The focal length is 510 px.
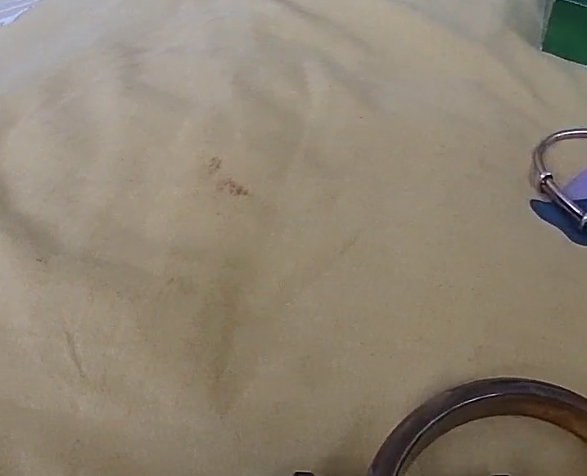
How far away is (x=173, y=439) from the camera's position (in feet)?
0.365

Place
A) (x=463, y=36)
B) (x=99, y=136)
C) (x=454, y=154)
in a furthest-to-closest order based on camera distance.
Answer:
(x=463, y=36) → (x=99, y=136) → (x=454, y=154)

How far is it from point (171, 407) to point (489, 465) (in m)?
0.078

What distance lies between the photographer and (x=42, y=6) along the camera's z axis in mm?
399

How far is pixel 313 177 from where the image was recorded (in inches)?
6.79

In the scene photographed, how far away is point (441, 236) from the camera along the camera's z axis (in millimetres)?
151

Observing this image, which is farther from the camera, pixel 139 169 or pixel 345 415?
pixel 139 169

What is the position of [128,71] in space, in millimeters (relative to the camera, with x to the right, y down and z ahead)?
(-87, -89, 243)

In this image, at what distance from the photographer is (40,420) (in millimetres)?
116

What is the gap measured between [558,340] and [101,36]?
309mm

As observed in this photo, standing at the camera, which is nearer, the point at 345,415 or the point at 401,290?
the point at 345,415

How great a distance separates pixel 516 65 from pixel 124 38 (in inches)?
8.72

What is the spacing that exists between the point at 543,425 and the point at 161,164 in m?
0.152

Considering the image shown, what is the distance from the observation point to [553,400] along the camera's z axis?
10.5 centimetres

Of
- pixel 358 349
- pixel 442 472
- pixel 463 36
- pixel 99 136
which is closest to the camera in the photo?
pixel 442 472

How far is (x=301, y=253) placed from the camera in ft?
0.488

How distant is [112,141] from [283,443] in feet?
0.471

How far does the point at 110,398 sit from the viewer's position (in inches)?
4.68

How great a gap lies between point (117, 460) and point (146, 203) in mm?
87

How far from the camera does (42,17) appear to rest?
0.366 meters

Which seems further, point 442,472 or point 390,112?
point 390,112

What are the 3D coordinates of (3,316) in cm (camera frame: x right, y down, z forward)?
(-9.2, 1.8, 13.8)

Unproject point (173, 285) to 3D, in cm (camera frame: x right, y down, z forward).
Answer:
(-3.5, 1.2, 14.2)
